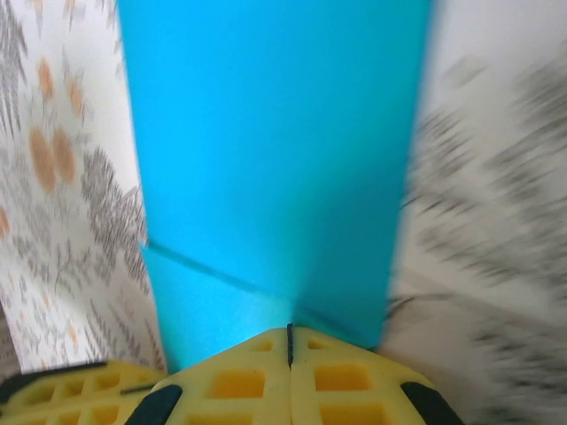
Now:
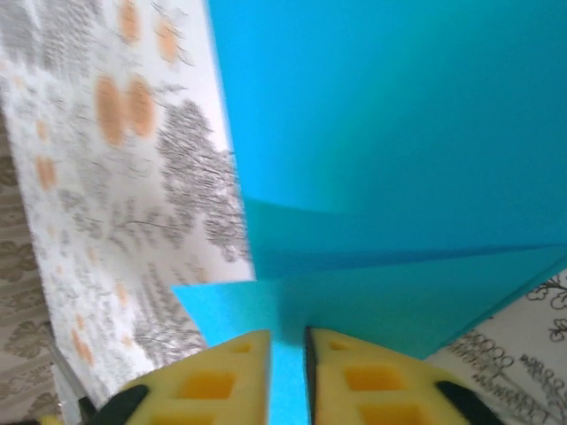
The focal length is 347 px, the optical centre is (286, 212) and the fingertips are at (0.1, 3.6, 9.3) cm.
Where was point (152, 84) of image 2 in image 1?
[69, 135]
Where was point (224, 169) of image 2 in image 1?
[131, 208]
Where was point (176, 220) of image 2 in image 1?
[103, 259]
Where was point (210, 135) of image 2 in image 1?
[116, 178]
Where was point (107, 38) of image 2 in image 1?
[33, 95]
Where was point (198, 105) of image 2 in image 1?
[104, 153]
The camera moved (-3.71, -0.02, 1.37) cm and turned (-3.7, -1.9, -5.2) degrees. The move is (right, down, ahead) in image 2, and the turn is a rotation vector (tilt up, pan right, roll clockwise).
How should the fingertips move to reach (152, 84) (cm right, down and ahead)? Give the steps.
In image 1: (69, 135)
Lens distortion: small
Corrected for the turn = (69, 135) rotated by (3.7, 1.9, 5.2) degrees = (90, 94)
Parallax in x = 90 - 152 = -62 px
Pixels from centre = 90 - 286 = -196 px
Depth = (focal length * move right - pixels from centre * move ahead) / parallax = (347 * (-3.71) - (-196) * 1.37) / (-62) = (-1287.37 - (-268.52)) / (-62) = -1018.85 / (-62) = 16.4 cm
Right of the camera = (x - centre x) * depth / focal length = (152 - 286) * 16.4 / 347 = -6.3 cm
Down from the camera = (y - centre y) * depth / focal length = (84 - 212) * 16.4 / 347 = -6.0 cm
Offset = (right, down, depth) - fingertips = (-6.3, -6.0, 16.4) - (0.1, 3.6, 9.3) = (-6.4, -9.6, 7.1) cm
Would the fingertips close on that exact spot? no
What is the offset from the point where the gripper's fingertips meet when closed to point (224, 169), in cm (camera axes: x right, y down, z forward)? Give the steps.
In image 1: (131, 208)
Lens distortion: small
Corrected for the turn = (131, 208) rotated by (3.7, 1.9, 5.2) degrees = (146, 172)
Parallax in x = 146 - 224 = -78 px
Pixels from centre = 146 - 286 = -140 px
Depth = (focal length * move right - pixels from centre * move ahead) / parallax = (347 * (-3.71) - (-140) * 1.37) / (-78) = (-1287.37 - (-191.8)) / (-78) = -1095.57 / (-78) = 14.0 cm
Right of the camera = (x - centre x) * depth / focal length = (224 - 286) * 14.0 / 347 = -2.5 cm
Down from the camera = (y - centre y) * depth / focal length = (169 - 212) * 14.0 / 347 = -1.7 cm
Offset = (right, down, depth) - fingertips = (-2.5, -1.7, 14.0) - (0.1, 3.6, 9.3) = (-2.6, -5.3, 4.7) cm
Would the fingertips close on that exact spot? no
